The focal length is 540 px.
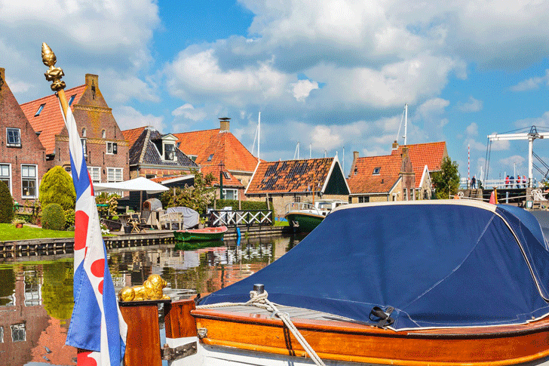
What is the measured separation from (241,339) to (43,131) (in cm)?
3825

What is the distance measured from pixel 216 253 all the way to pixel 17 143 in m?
18.3

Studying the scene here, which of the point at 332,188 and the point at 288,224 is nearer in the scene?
the point at 288,224

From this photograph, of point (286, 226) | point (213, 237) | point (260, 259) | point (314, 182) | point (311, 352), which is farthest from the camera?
point (314, 182)

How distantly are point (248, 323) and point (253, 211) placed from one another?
138 ft

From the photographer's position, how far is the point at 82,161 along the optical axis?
3.64m

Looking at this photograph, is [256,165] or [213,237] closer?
[213,237]

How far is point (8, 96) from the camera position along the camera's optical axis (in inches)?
1338

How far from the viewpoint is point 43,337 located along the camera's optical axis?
8057 mm

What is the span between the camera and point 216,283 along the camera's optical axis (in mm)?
14249

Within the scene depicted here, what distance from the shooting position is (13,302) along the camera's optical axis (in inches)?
435

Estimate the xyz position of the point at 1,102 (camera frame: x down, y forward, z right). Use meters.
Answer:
(-5.23, 33.52, -17.58)

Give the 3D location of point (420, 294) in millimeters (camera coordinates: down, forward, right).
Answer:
(916, 4564, 1175)

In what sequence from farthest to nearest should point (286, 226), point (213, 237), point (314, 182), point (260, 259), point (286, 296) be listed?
point (314, 182) > point (286, 226) > point (213, 237) > point (260, 259) > point (286, 296)

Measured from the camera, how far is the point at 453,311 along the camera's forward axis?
4545mm

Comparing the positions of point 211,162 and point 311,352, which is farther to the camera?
point 211,162

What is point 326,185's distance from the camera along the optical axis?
50.1m

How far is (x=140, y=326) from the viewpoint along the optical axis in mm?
3671

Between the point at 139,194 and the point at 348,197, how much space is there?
22.8m

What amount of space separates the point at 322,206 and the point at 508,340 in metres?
37.7

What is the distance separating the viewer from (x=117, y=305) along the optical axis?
11.6 feet

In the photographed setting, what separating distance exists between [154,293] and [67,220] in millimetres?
27400

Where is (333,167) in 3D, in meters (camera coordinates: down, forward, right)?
(-1.32, 51.45, 5.32)
